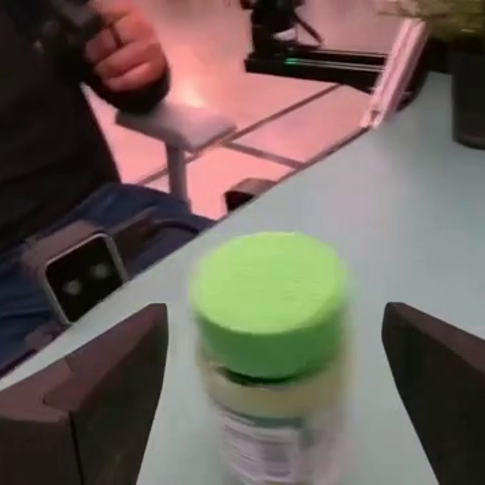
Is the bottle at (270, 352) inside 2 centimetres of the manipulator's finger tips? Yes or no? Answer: Yes
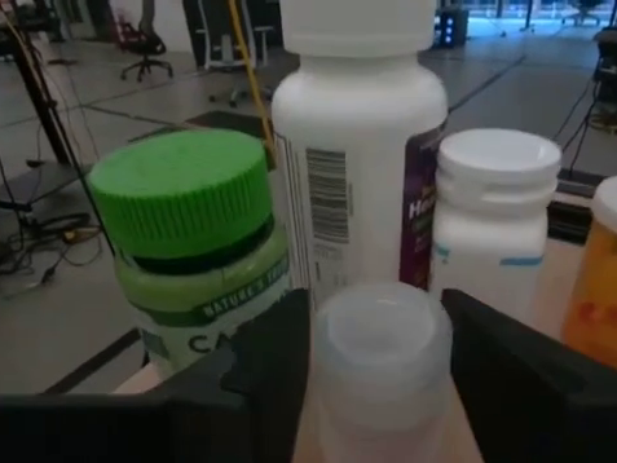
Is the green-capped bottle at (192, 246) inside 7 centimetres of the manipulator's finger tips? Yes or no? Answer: Yes
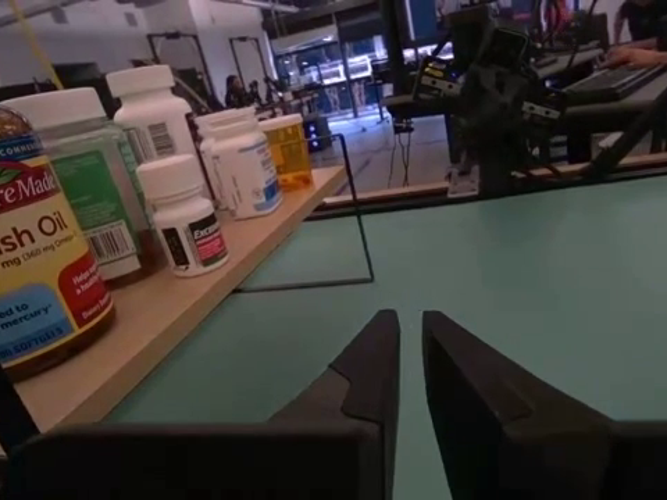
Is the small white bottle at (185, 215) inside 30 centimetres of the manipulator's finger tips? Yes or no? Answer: Yes
